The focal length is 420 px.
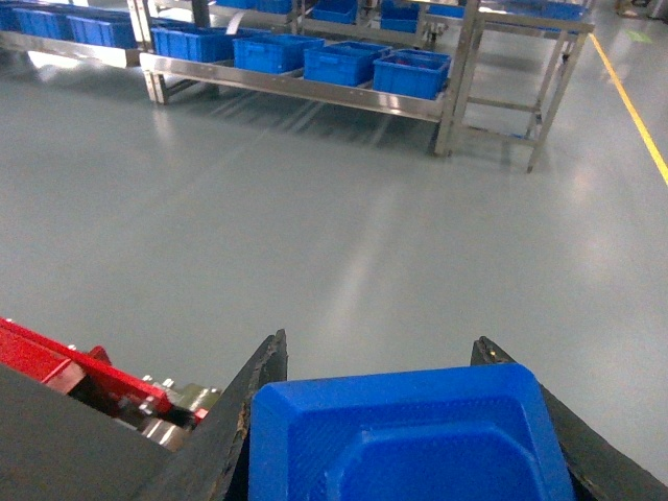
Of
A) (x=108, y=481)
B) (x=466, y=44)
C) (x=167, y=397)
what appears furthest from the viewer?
(x=466, y=44)

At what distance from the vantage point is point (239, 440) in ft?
0.22

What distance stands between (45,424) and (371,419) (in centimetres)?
39.4

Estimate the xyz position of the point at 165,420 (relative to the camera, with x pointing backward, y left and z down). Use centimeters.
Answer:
(-38.3, 16.3, 14.5)

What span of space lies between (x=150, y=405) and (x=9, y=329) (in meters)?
0.17

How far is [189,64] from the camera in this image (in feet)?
8.25

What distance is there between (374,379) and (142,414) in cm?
38.6

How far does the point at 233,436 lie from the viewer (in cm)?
6.7

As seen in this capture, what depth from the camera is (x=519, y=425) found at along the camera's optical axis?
0.06 m

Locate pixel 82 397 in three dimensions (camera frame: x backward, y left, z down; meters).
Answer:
(-0.402, 0.250, 0.131)

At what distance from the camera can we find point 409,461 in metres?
0.06

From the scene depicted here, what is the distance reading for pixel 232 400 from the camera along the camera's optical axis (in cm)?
7.7

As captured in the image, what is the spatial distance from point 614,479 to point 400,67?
240.4 cm

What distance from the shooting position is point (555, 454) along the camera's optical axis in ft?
0.20

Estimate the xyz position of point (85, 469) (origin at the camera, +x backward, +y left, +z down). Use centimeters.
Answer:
(-32.1, 19.8, 15.9)

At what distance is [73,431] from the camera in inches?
13.43

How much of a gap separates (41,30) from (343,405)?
3658 mm

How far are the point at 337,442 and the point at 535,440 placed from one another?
29 millimetres

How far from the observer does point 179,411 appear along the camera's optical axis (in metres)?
0.38

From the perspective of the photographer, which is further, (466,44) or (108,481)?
(466,44)

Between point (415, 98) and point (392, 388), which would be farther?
point (415, 98)

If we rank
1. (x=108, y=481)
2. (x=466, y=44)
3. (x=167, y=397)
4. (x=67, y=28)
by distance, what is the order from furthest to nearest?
(x=67, y=28) > (x=466, y=44) > (x=167, y=397) > (x=108, y=481)

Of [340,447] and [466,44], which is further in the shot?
[466,44]
